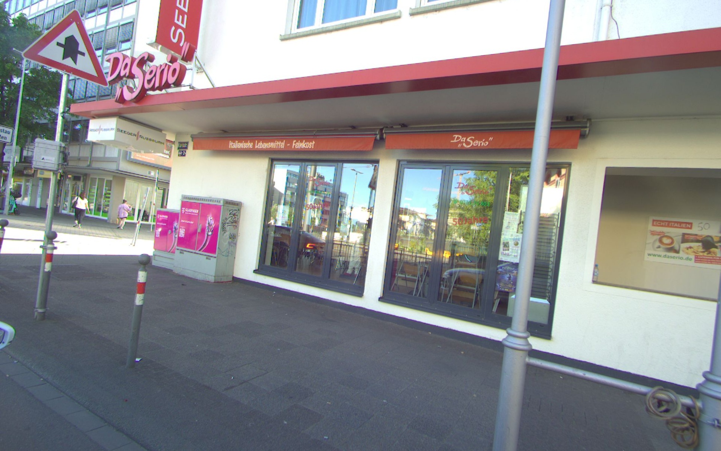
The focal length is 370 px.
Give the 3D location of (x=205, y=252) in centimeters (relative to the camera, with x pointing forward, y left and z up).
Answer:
(795, 335, -34)

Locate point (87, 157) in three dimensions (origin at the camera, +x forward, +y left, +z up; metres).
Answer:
(26.46, 19.59, 5.35)

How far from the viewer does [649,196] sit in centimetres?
633

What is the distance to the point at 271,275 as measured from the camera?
7.70 meters

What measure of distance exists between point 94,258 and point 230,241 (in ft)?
13.6

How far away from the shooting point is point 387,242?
6.45 meters

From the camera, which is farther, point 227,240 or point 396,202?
point 227,240

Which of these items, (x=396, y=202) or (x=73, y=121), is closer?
(x=396, y=202)

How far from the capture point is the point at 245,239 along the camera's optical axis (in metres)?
8.11

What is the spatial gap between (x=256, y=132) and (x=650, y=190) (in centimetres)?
761

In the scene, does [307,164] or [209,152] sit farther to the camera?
[209,152]

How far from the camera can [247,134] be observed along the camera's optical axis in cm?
770

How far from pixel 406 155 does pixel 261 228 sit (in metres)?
3.53

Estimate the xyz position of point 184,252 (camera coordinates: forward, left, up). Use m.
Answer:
(8.28, 3.96, -0.36)

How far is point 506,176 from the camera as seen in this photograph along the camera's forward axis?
219 inches

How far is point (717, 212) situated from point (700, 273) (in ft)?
3.19

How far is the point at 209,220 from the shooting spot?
7944 millimetres

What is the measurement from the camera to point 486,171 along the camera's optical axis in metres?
5.75

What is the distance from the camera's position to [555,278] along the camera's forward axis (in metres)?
5.23

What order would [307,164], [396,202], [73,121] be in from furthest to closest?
[73,121] → [307,164] → [396,202]

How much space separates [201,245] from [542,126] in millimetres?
7543

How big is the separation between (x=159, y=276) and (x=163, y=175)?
22184 mm

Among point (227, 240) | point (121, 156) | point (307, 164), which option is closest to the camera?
point (307, 164)
